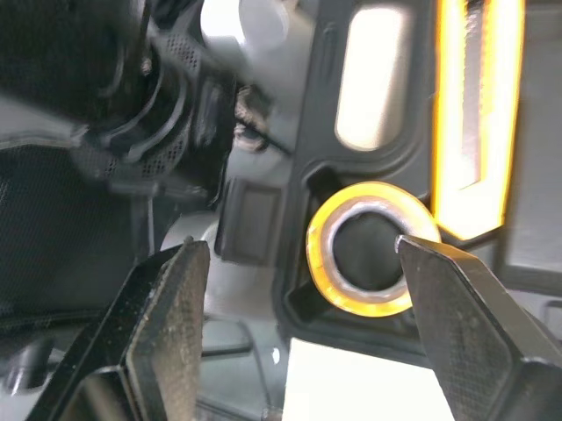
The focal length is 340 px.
**What is the distance between the camera and the point at (x=399, y=27)? Use cm. Return JSON.**
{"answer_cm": 16.4}

**Give me the range from the camera to the point at (x=311, y=68). Use cm. Return JSON.**
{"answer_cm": 15.1}

**how about the point at (x=289, y=26), is it farther than 20 centimetres from the camera
Return JSON.**
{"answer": true}

**Determine whether the point at (x=284, y=37) is positioned at a distance of less than 60 centimetres from the camera. Return JSON.**
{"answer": true}

**depth of the point at (x=363, y=391)
Use cm. Return JSON.**
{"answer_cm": 13.6}

